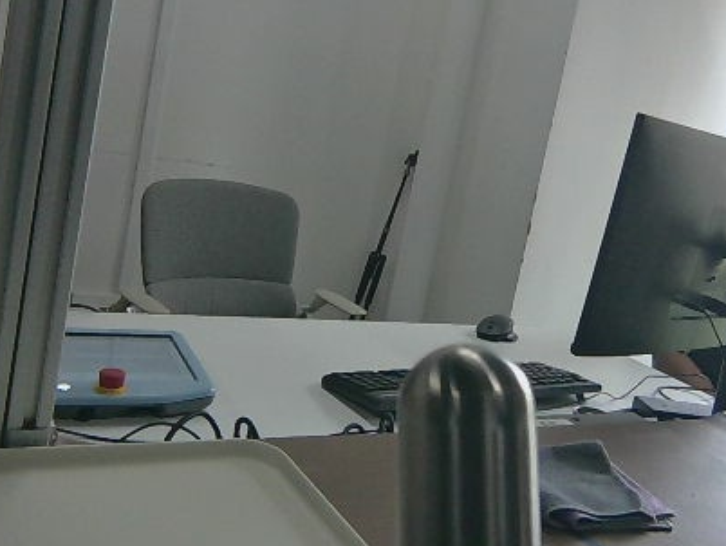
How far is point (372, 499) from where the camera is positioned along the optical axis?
658 millimetres

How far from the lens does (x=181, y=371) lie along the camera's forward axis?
1085 mm

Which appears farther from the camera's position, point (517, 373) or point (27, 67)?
point (27, 67)

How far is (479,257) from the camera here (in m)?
2.607

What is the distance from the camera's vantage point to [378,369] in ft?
4.106

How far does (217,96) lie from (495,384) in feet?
8.743

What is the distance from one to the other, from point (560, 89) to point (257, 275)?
3.315 feet

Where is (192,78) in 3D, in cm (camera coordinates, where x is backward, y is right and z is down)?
(-262.6, -53.3, -60.8)

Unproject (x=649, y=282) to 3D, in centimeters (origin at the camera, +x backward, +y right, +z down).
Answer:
(-111.7, 38.6, 1.4)

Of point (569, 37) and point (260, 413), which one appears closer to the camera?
point (260, 413)

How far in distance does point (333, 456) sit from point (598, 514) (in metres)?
0.222

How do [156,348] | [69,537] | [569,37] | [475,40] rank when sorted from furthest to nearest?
[475,40] > [569,37] > [156,348] > [69,537]

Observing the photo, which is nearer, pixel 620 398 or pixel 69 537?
pixel 69 537

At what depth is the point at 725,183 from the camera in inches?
46.36

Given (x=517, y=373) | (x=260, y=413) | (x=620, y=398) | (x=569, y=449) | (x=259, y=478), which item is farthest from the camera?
(x=620, y=398)

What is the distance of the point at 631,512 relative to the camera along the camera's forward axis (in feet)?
2.260

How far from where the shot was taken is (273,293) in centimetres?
230.4

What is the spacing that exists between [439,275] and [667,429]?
5.969 feet

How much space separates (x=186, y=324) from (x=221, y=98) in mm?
1479

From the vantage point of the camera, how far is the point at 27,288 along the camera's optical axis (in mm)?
591

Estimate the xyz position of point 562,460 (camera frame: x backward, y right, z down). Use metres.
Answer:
(-0.767, 0.181, 0.170)

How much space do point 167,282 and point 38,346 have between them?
1554mm

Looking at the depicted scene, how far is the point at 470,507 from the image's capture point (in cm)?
11.7
